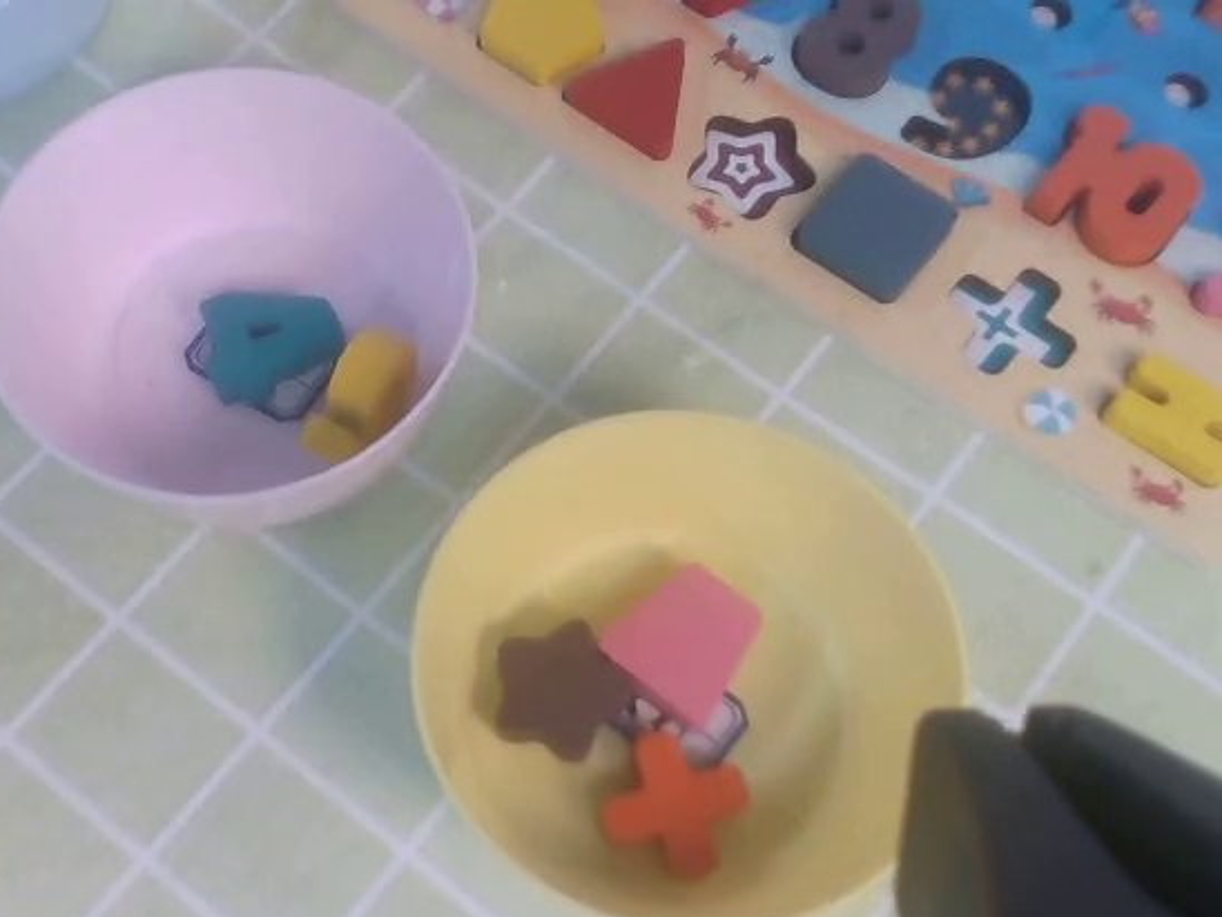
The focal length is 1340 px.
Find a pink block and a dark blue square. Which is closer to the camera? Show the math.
Pink block: at (683, 636), depth ≈ 32.9 cm
Dark blue square: at (877, 224), depth ≈ 37.8 cm
Depths: 32.9 < 37.8
Answer: pink block
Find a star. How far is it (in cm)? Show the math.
Location: (748, 166)
Opposite edges: (692, 167), (808, 167)
Apparent size = 808 - 692 = 116 px
Actual size ≈ 3.3 cm
Distance from the camera = focal length × actual size / apparent size = 1340 × 3.3 / 116 = 38.1 cm
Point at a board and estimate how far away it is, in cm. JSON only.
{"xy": [1015, 324], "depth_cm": 37.2}
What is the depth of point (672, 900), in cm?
30.4
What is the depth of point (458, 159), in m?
0.397
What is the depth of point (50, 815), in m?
0.330
